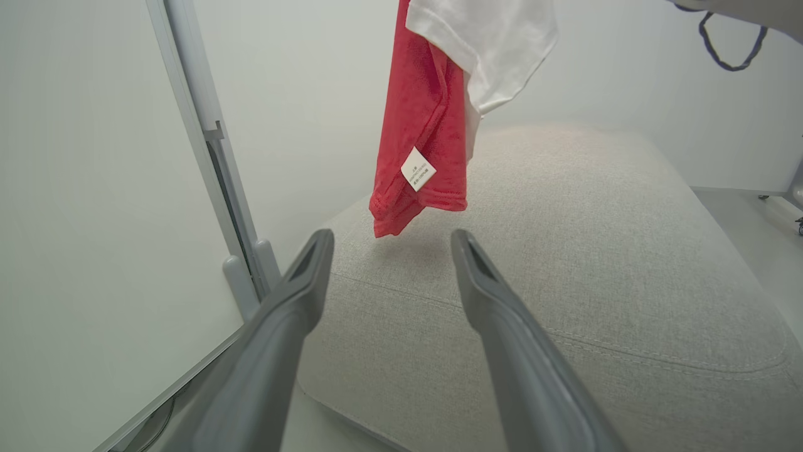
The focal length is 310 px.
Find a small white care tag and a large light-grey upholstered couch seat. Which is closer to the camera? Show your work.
Small white care tag: at (418, 167), depth: about 26.0 cm
Large light-grey upholstered couch seat: at (595, 263), depth: about 29.9 cm
Compare the depths: 26.0 < 29.9
Closer to the camera: small white care tag
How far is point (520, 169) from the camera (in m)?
0.536
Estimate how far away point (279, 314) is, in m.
0.077
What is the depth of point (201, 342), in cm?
60.1
